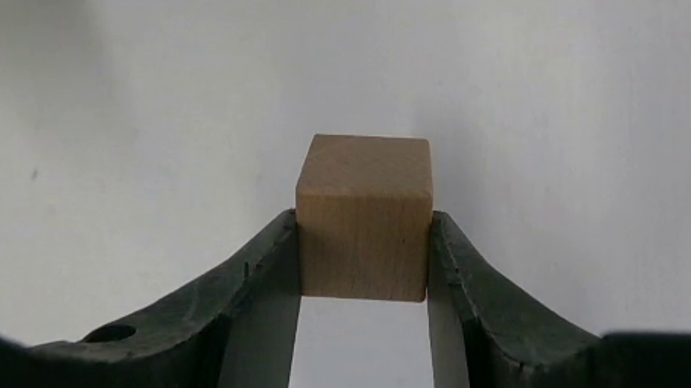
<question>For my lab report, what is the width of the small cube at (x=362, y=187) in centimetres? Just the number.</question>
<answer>2.9</answer>
